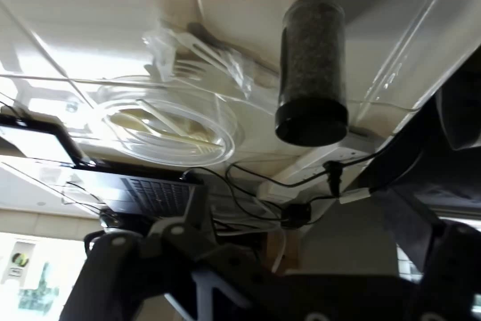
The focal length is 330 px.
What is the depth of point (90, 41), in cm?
28.4
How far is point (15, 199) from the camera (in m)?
1.017
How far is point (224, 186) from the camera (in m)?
0.599
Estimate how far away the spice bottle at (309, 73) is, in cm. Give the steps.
Physical span ≈ 3.8 cm
Edge pixels: (280, 73), (343, 73)
Span in the image = 343 − 280 = 63 px
Distance from the camera = focal length × physical span ÷ span in the image = 330 × 3.8 ÷ 63 = 19.9 cm
